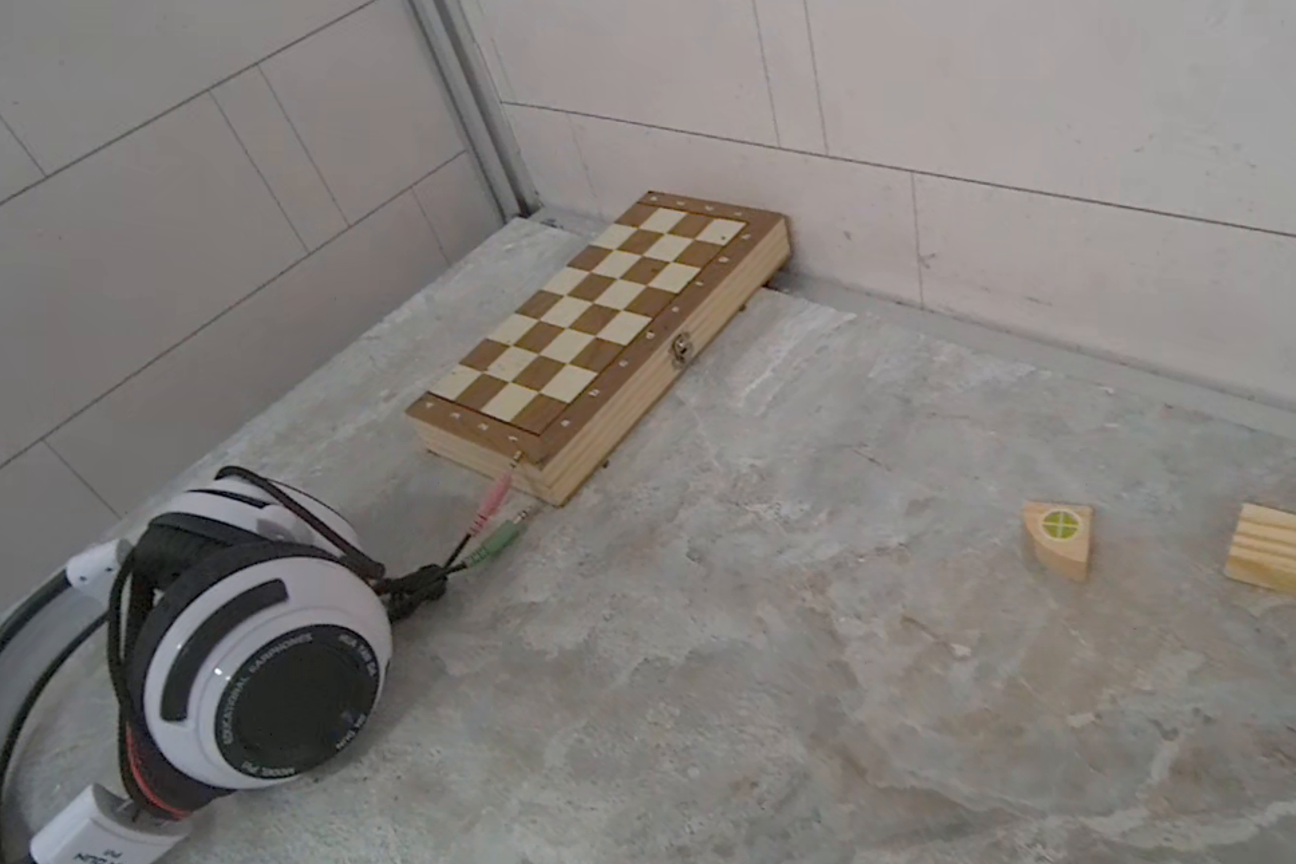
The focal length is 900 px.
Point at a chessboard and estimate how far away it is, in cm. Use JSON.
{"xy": [544, 397], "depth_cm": 51.7}
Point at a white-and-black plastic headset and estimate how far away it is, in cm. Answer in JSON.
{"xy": [249, 603], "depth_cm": 36.6}
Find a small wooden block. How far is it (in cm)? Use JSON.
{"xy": [1275, 541], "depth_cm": 36.7}
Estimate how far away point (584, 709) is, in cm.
40.8
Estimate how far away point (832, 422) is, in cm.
49.5
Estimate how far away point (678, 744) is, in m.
0.385
